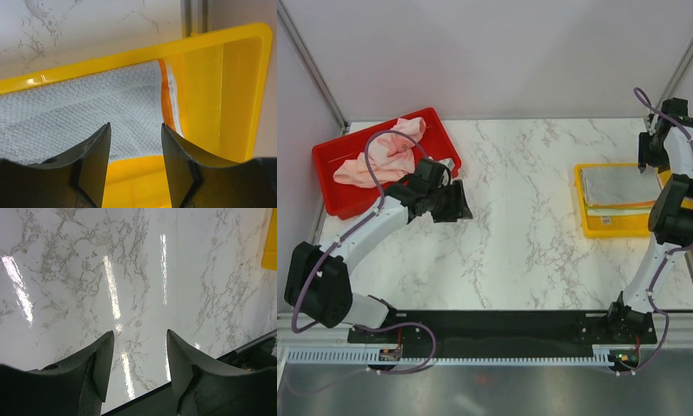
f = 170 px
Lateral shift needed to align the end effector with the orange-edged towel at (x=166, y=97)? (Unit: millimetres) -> 35 millimeters to the right
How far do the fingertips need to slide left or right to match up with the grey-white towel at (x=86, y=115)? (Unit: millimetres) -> 48 millimeters to the left
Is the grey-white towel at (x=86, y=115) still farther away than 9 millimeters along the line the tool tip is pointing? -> yes
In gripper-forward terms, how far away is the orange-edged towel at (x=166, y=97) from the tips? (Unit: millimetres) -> 50 millimeters
